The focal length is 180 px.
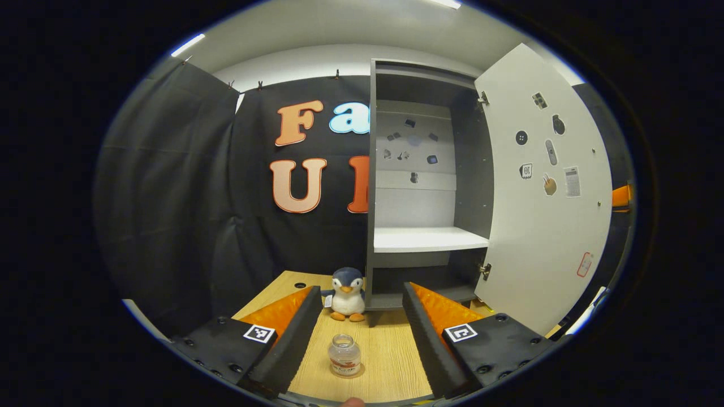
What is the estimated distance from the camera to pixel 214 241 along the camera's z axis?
72.6cm

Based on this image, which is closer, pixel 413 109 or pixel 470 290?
pixel 470 290

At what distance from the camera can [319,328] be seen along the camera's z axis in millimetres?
473

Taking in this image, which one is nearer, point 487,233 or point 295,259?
point 487,233

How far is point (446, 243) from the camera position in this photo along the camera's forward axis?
0.44 metres

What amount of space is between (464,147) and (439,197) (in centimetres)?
25.8

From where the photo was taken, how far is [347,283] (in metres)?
0.51

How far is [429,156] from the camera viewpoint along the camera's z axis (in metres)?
0.69

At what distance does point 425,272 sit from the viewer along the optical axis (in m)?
0.65

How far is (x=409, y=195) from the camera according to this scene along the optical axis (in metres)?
0.70

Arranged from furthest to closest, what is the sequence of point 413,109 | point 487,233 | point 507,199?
point 413,109, point 487,233, point 507,199

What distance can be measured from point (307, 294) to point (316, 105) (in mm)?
1121

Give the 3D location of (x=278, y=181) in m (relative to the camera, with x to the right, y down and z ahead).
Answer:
(-0.444, -0.152, 0.905)

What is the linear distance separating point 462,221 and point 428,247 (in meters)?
0.31

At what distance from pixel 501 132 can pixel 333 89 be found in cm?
100.1

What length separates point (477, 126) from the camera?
1.567 ft

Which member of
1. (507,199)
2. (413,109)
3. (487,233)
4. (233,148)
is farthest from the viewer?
(233,148)

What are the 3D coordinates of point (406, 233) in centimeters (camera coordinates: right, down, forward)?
(15.5, 10.2, 58.1)

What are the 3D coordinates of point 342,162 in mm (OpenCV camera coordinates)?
(-90, -251, 885)

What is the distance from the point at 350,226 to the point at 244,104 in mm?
1195

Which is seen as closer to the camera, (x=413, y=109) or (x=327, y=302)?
(x=327, y=302)

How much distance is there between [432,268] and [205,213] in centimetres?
114.9

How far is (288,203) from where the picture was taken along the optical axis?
91.0cm
